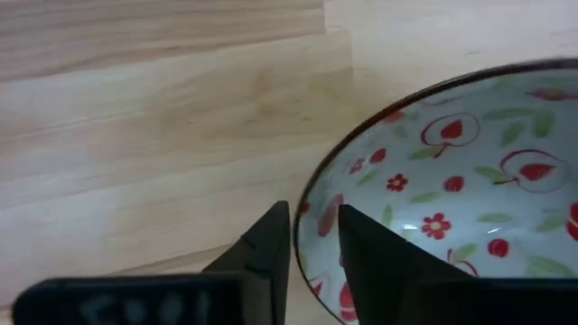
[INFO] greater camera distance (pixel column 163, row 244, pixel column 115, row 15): pixel column 163, row 244
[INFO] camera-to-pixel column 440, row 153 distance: 10.8 cm
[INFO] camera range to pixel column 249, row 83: 12.0 cm
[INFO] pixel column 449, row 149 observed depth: 10.6 cm
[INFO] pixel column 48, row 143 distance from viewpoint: 11.4 cm
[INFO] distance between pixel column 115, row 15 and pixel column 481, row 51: 15.4 cm
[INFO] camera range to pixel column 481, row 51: 13.2 cm
